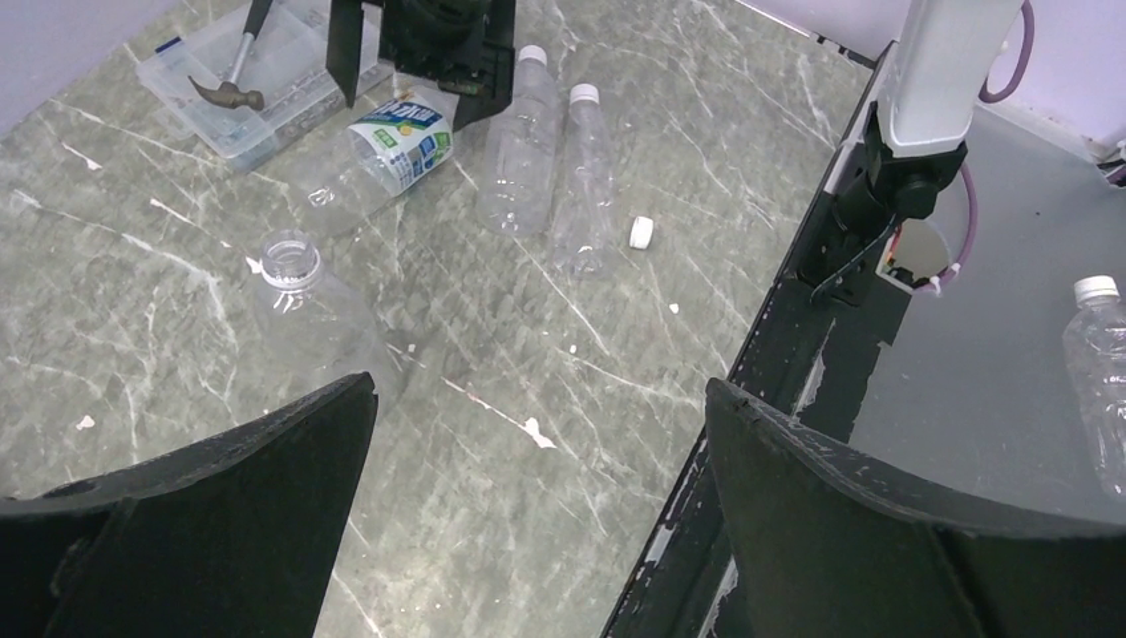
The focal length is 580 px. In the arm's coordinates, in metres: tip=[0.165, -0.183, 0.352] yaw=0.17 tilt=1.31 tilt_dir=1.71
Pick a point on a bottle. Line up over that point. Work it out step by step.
Bottle: pixel (514, 198)
Going straight down, the gripper lands at: (510, 518)
Gap right in the image ≈ -0.010 m
Gap up in the image ≈ 0.265 m
Image right, in the arm's axes = (cos(yaw), sin(yaw)) = (cos(0.17), sin(0.17)) = (0.986, 0.169)
Image up, in the arm's axes = (-sin(yaw), cos(yaw)) = (-0.169, 0.986)
Move = gap right × image right + gap up × image up = -0.010 × (0.986, 0.169) + 0.265 × (-0.169, 0.986) = (-0.055, 0.260) m
New position = tip + move = (0.165, -0.183) + (-0.055, 0.260) = (0.110, 0.077) m
Distance to move = √((-0.055)² + 0.260²) = 0.266 m
Lined up already (within 0.02 m)? 0.266 ≥ 0.02, so no
